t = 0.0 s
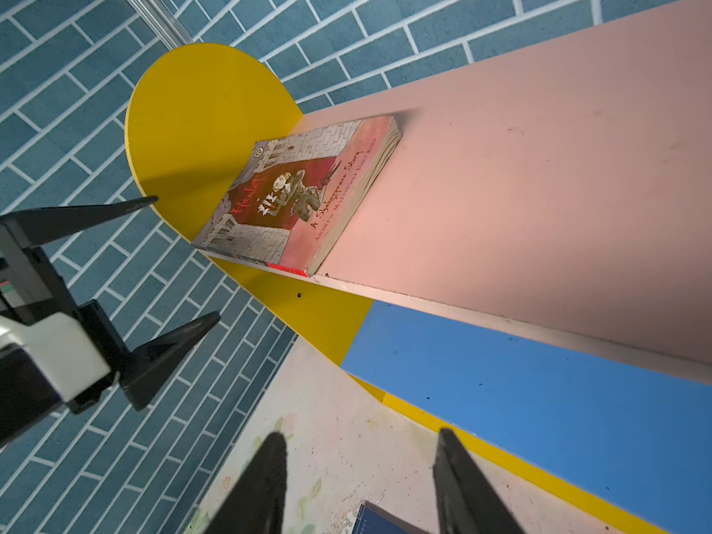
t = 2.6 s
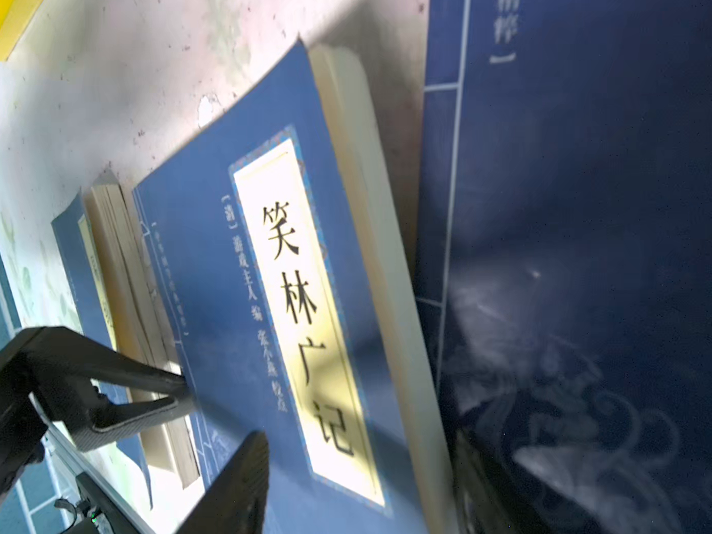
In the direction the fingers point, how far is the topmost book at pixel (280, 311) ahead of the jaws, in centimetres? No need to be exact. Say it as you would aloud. Two centimetres.
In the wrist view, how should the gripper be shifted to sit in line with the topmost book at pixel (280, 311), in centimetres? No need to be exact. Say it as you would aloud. Left by two centimetres; up by three centimetres.
